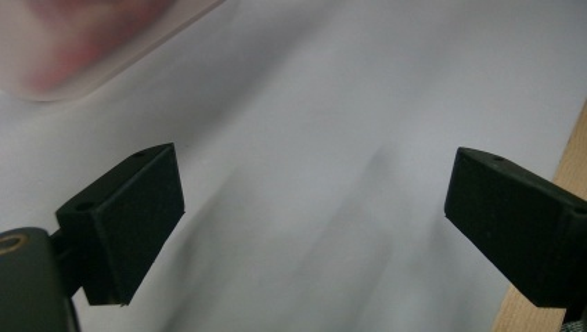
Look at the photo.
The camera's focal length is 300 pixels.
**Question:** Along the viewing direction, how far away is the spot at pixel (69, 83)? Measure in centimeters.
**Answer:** About 12.7 centimeters from the camera.

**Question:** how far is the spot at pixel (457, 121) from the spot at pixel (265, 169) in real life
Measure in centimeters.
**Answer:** Close to 9.3 centimeters.

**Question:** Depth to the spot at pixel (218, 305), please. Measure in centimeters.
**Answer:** Around 10.3 centimeters.

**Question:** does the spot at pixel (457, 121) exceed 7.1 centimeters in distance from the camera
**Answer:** yes

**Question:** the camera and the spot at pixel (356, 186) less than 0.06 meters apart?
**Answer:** no

